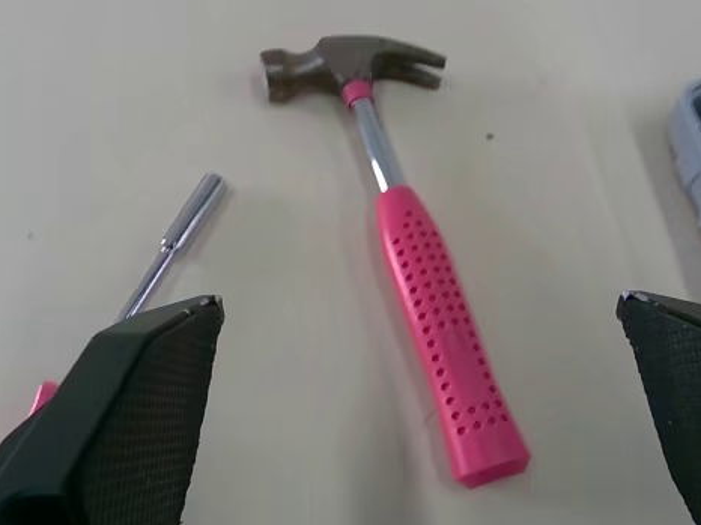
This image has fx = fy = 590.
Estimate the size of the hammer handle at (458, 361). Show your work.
Physical size: about 10.6 cm
Endpoints: (402, 186), (496, 479)
Size in the image = sqrt((496 - 402)^2 + (479 - 186)^2) = 308 px
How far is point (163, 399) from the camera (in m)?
0.08
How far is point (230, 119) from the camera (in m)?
0.24
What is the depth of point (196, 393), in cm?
9.0
